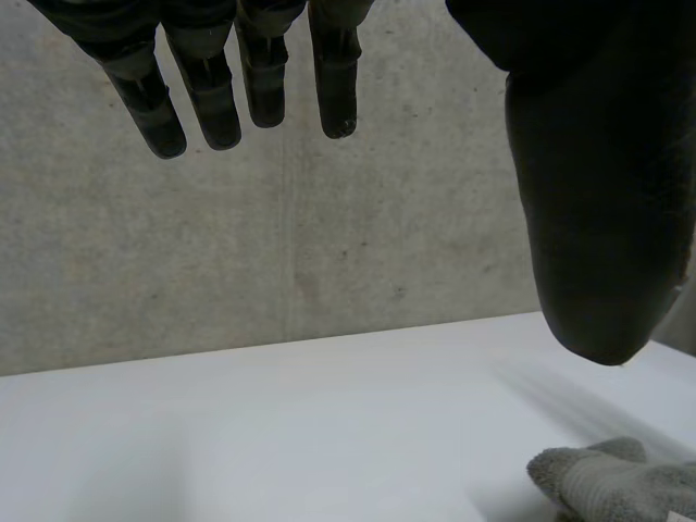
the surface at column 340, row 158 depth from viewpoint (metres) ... 0.703
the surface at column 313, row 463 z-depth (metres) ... 0.443
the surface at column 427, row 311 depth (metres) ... 0.837
